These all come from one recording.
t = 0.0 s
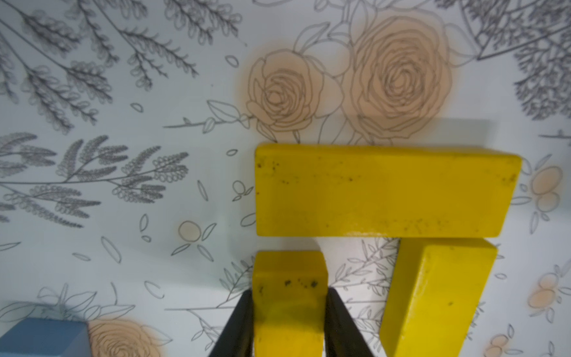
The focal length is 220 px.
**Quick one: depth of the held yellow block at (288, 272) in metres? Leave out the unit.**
0.085

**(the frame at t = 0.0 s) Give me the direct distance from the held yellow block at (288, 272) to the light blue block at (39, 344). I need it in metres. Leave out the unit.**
0.112

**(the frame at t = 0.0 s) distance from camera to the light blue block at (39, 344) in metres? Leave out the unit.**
0.094

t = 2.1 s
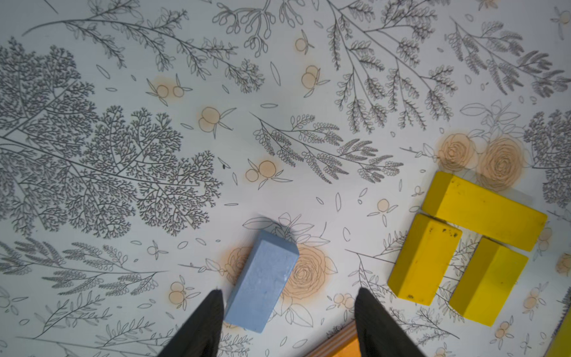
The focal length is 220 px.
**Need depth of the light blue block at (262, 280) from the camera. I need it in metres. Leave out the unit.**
0.147

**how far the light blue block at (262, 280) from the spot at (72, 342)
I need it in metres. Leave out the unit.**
0.141

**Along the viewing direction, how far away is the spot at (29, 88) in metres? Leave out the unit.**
0.124

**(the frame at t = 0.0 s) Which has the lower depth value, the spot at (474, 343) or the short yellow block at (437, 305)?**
short yellow block at (437, 305)

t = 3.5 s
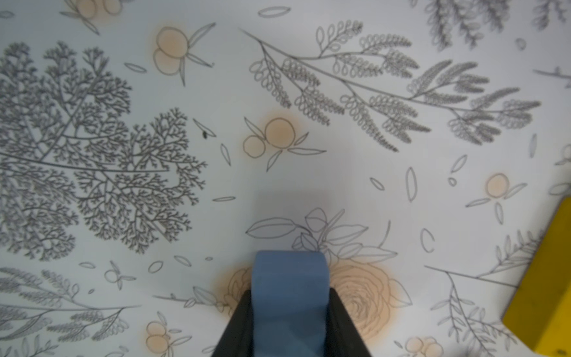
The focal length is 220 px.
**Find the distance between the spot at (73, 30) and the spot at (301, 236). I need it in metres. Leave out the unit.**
0.109

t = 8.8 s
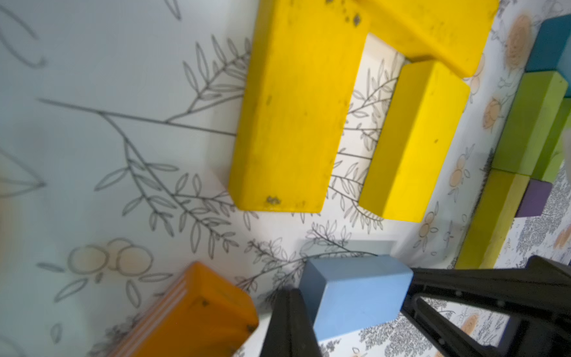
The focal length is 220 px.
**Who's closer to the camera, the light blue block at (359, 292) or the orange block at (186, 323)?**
orange block

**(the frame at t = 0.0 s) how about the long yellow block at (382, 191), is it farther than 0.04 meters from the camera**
yes

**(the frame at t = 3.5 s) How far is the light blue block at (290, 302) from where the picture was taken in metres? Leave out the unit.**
0.080

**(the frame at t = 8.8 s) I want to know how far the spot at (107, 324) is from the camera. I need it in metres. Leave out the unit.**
0.066

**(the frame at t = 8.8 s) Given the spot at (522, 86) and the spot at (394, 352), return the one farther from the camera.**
spot at (394, 352)

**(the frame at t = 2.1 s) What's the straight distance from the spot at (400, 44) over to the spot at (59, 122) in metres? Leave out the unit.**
0.216

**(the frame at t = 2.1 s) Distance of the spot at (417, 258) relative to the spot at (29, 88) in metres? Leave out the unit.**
0.264

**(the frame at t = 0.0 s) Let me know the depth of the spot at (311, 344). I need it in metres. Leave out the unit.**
0.092

